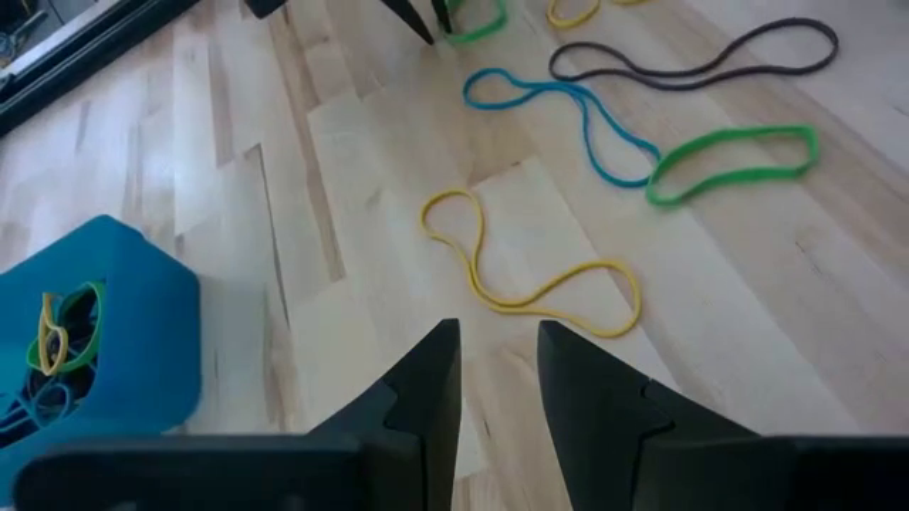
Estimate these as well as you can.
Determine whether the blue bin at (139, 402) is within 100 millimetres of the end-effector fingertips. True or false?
False.

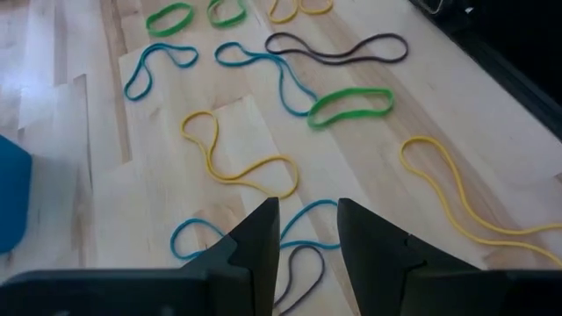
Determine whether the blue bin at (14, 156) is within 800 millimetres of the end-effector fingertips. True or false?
True.

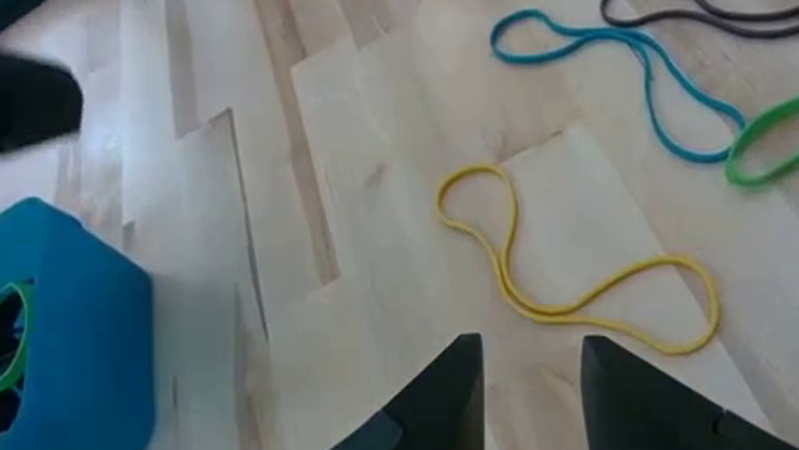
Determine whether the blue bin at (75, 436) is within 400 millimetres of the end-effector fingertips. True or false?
True.

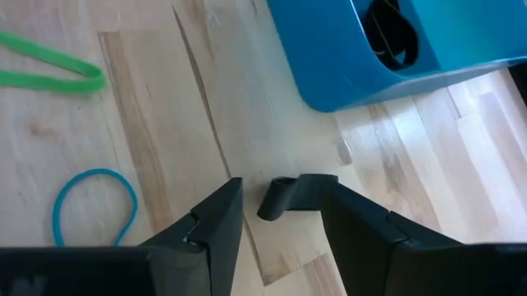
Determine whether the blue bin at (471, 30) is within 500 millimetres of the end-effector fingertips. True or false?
True.

